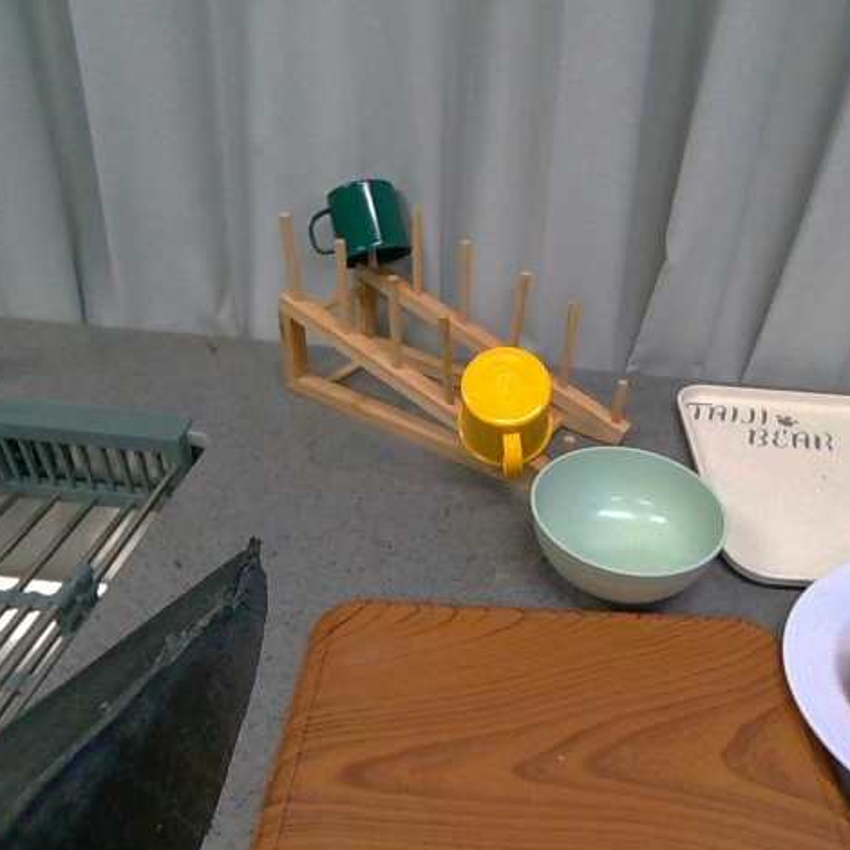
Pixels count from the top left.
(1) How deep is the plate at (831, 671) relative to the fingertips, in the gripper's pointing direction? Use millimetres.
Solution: approx. 226 millimetres
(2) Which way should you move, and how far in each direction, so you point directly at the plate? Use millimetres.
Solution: 192 millimetres to the right, 268 millimetres down
